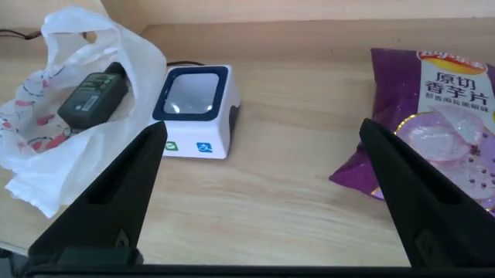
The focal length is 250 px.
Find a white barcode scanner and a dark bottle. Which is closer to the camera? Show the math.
White barcode scanner: pixel (196, 112), depth ≈ 30.1 cm
Dark bottle: pixel (91, 94), depth ≈ 39.4 cm
Comparison: 30.1 < 39.4
Closer to the camera: white barcode scanner
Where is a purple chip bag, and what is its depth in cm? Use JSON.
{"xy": [445, 127], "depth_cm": 23.4}
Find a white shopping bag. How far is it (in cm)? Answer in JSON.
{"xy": [83, 164], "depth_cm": 24.8}
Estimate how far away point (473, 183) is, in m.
0.215
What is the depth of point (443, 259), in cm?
6.8
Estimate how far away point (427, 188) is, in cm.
7.9
